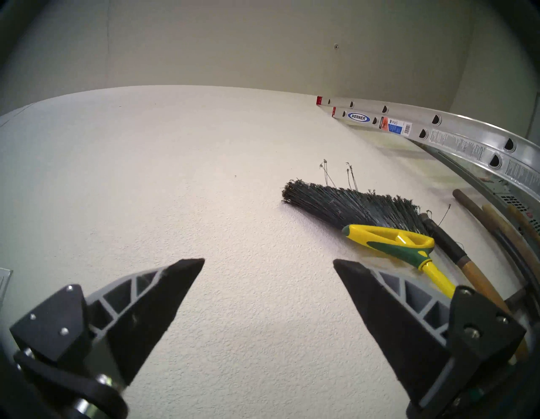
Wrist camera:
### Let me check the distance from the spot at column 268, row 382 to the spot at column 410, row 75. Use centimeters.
My estimate is 292.4 cm.

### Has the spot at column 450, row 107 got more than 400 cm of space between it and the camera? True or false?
False.

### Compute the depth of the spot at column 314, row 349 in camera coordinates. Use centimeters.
Close to 28.2 cm.

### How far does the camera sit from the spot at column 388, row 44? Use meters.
I'd estimate 1.749 m.

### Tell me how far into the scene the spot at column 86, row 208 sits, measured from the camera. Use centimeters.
Roughly 43.6 cm.

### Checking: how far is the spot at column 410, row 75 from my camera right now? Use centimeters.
About 197.6 cm from the camera.

